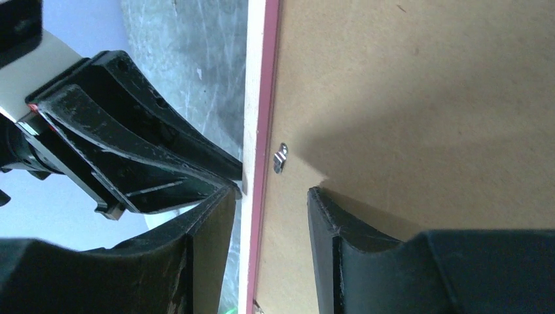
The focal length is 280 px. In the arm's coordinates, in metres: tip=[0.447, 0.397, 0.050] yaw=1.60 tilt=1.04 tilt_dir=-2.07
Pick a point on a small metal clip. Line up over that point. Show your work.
Small metal clip: pixel (280, 156)
Going straight down, the gripper lands at: (304, 179)
Offset right in the picture ≈ -0.022 m
Offset up in the picture ≈ 0.007 m
Picture right, in the arm's axes = (cos(yaw), sin(yaw)) = (cos(1.60), sin(1.60)) = (-0.029, 1.000)
Picture up, in the arm's axes = (-sin(yaw), cos(yaw)) = (-1.000, -0.029)
Move = offset right × picture right + offset up × picture up = -0.022 × (-0.029, 1.000) + 0.007 × (-1.000, -0.029) = (-0.006, -0.022) m
Target = tip + move = (0.447, 0.397) + (-0.006, -0.022) = (0.441, 0.375) m
Distance to move = √((-0.006)² + (-0.022)²) = 0.023 m
Lined up to begin with (within 0.02 m)? 0.023 ≥ 0.02, so no
